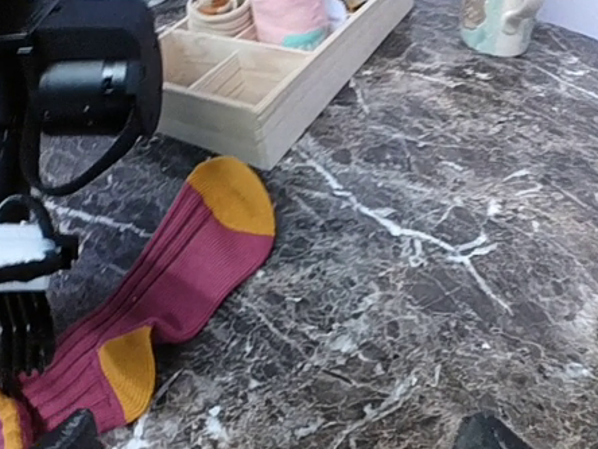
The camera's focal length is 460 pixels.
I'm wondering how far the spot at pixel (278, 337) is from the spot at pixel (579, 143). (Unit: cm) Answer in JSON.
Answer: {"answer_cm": 28.0}
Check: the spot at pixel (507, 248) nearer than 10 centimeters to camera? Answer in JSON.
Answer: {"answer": false}
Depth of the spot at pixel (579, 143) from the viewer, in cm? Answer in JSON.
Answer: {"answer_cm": 32.3}
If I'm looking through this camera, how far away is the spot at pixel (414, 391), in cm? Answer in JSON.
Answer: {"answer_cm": 22.0}
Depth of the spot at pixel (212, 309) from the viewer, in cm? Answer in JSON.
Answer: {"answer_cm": 25.7}
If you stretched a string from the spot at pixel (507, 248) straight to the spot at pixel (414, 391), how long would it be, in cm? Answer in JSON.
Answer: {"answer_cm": 11.0}
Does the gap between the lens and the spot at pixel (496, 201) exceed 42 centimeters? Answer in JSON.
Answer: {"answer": false}
